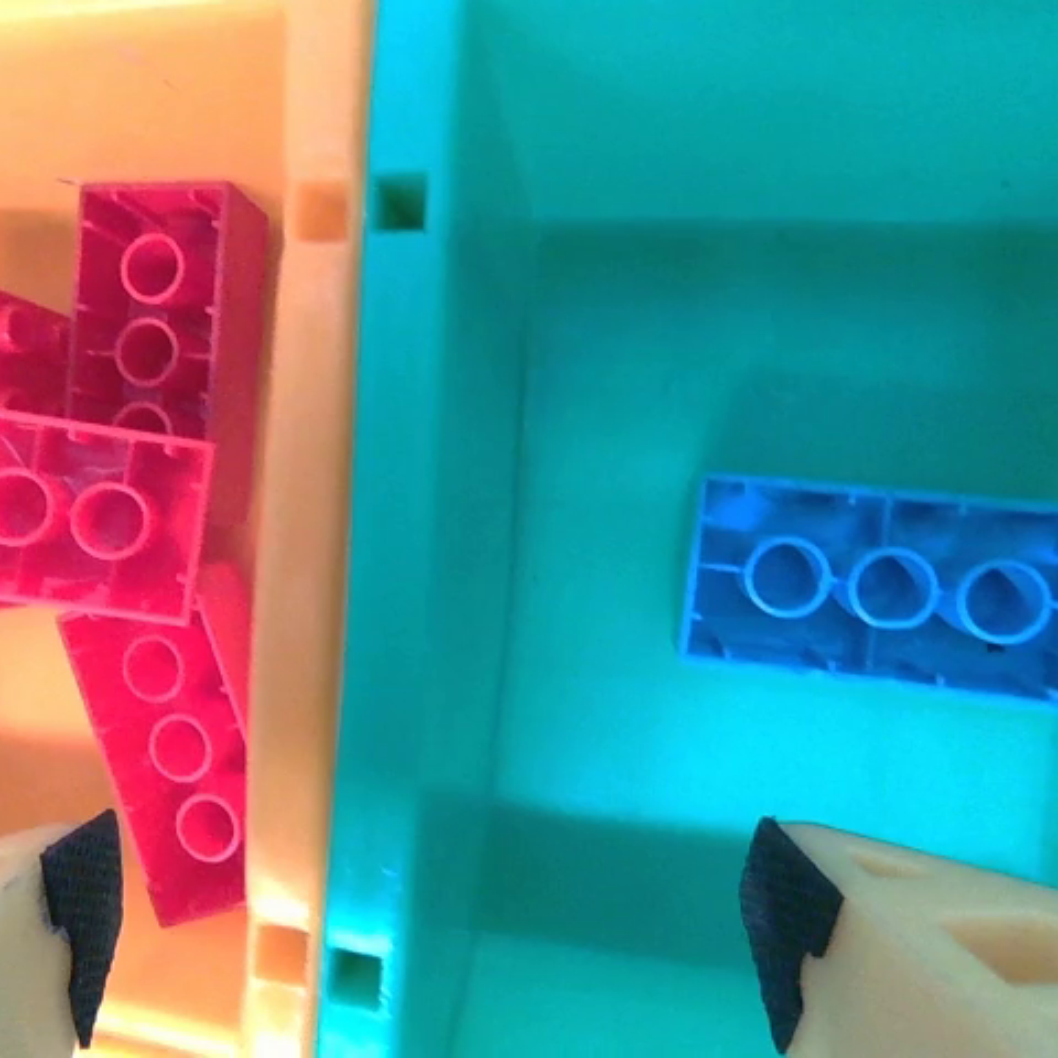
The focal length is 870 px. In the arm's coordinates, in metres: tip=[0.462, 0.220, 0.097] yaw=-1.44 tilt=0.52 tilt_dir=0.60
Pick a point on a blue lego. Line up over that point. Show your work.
Blue lego: pixel (984, 596)
Spot straight below the gripper: (449, 836)
Gap right in the picture ≈ 0.075 m
Gap up in the picture ≈ 0.025 m
Picture right, in the arm's axes = (cos(yaw), sin(yaw)) = (cos(-1.44), sin(-1.44)) = (0.130, -0.991)
Picture up, in the arm's axes = (-sin(yaw), cos(yaw)) = (0.991, 0.130)
Move = gap right * picture right + gap up * picture up = 0.075 * (0.130, -0.991) + 0.025 * (0.991, 0.130) = (0.035, -0.071) m
Target = tip + move = (0.462, 0.220) + (0.035, -0.071) = (0.497, 0.149) m
Distance to move = sqrt(0.035^2 + (-0.071)^2) = 0.079 m
Already lined up (within 0.02 m)? 0.079 >= 0.02, so no
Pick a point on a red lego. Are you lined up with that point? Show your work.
Red lego: pixel (34, 508)
Spot straight below the gripper: (449, 836)
Gap right in the picture ≈ -0.079 m
Gap up in the picture ≈ 0.041 m
Picture right, in the arm's axes = (cos(yaw), sin(yaw)) = (cos(-1.44), sin(-1.44)) = (0.130, -0.991)
Picture up, in the arm's axes = (-sin(yaw), cos(yaw)) = (0.991, 0.130)
Move = gap right * picture right + gap up * picture up = -0.079 * (0.130, -0.991) + 0.041 * (0.991, 0.130) = (0.030, 0.084) m
Target = tip + move = (0.462, 0.220) + (0.030, 0.084) = (0.492, 0.304) m
Distance to move = sqrt(0.030^2 + 0.084^2) = 0.089 m
Lined up (within 0.02 m)? 0.089 >= 0.02, so no
